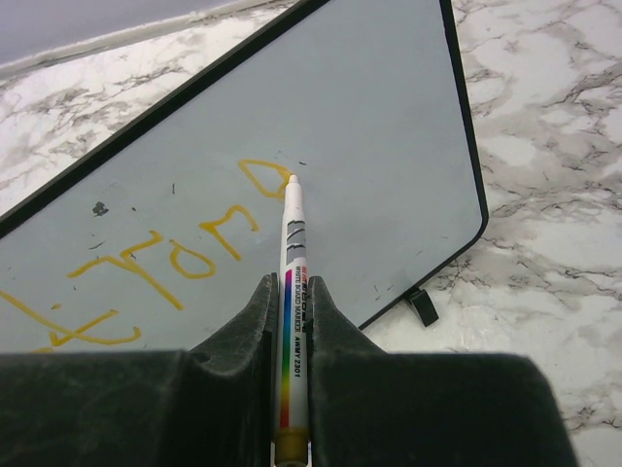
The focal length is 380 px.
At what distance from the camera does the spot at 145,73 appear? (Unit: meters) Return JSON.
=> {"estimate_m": 0.503}
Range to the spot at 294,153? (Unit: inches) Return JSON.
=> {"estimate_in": 7.0}
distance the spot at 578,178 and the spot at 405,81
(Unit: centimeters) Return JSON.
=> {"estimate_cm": 22.0}
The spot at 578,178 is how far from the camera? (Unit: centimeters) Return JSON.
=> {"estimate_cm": 31.1}
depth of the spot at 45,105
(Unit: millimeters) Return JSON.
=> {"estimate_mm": 529}
